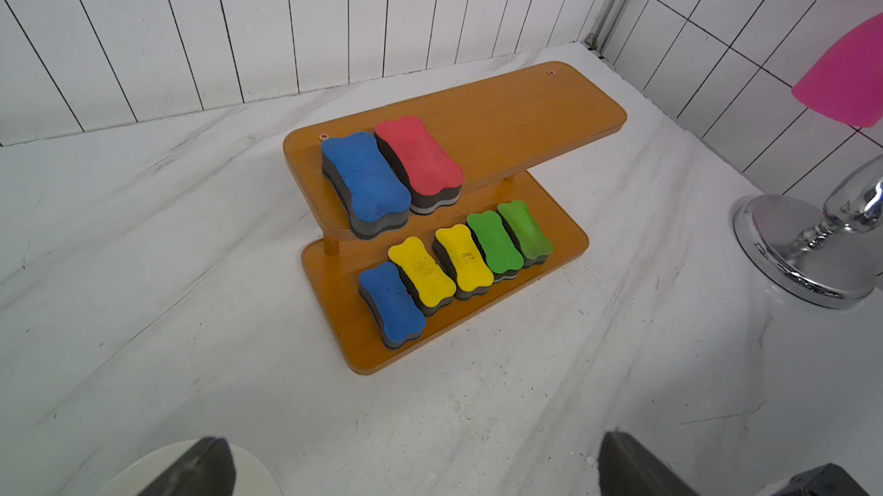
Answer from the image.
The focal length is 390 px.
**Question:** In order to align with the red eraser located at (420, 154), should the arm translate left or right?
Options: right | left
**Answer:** right

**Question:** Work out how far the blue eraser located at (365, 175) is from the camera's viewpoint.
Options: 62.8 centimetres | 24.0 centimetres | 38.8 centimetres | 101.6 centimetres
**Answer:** 24.0 centimetres

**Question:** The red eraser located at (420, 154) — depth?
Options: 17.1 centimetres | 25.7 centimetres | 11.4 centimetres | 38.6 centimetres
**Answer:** 25.7 centimetres

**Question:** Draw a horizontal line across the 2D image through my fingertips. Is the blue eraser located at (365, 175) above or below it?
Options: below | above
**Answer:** above

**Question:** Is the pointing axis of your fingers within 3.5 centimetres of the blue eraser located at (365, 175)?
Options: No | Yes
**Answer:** Yes

